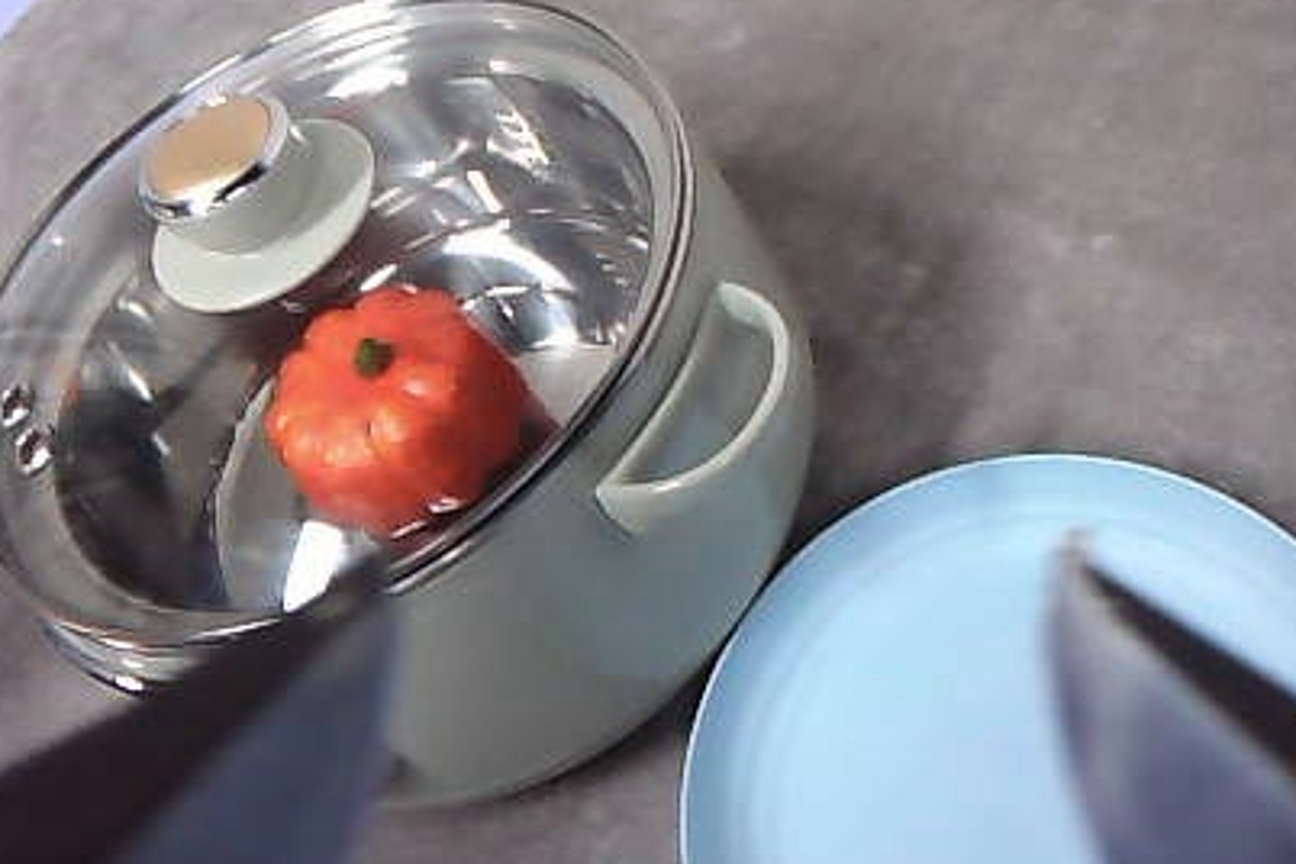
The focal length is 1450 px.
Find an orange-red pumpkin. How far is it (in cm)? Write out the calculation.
Location: (401, 404)
Opposite edges: (306, 494), (479, 331)
Size in the image = sqrt((479 - 306)^2 + (494 - 331)^2) = 238 px
Physical size: about 7.4 cm
Depth = focal length * physical size / size in the image = 1450 * 7.4 / 238 = 45.1 cm
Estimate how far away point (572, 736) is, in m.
0.43
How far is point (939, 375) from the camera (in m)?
0.51
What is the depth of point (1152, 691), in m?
0.11
